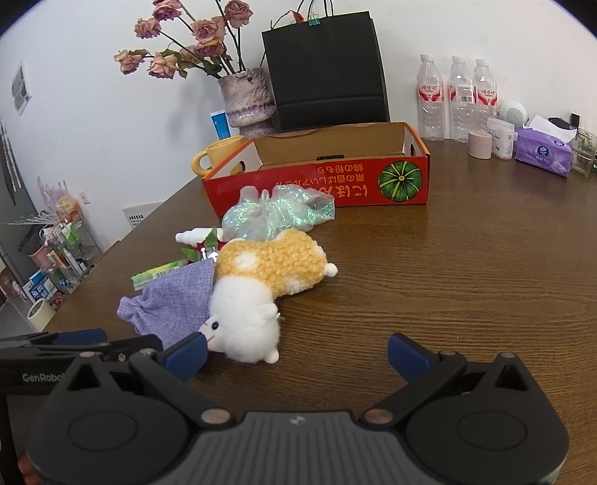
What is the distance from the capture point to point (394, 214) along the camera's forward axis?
343 millimetres

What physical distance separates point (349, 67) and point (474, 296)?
0.515 m

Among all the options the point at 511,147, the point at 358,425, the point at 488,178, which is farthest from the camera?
the point at 511,147

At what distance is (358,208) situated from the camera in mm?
370

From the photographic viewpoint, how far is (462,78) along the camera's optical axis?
1.473ft

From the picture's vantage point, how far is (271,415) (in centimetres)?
5.6

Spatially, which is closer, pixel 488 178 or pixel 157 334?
pixel 157 334

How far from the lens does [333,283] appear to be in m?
0.268

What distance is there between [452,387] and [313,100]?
628 mm

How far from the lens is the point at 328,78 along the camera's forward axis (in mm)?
494

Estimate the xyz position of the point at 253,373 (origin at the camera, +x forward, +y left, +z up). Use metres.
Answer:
(0.208, 0.036, -0.082)

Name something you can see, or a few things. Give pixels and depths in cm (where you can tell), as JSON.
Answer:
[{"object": "crinkly plastic bag", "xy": [276, 216], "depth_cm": 31.2}, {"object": "purple tissue pack", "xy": [543, 155]}, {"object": "purple cloth pouch", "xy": [170, 302], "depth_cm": 24.8}, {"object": "open red cardboard box", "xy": [336, 179], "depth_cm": 35.1}, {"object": "black paper bag", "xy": [325, 71], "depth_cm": 48.6}]

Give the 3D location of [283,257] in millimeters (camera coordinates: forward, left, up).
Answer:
(235, 13, 10)

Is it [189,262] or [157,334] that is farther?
[189,262]

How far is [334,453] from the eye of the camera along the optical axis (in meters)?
0.045

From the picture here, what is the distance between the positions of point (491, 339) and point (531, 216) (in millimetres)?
242

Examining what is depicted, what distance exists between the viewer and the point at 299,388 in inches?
7.47

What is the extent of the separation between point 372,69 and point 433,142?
0.791ft
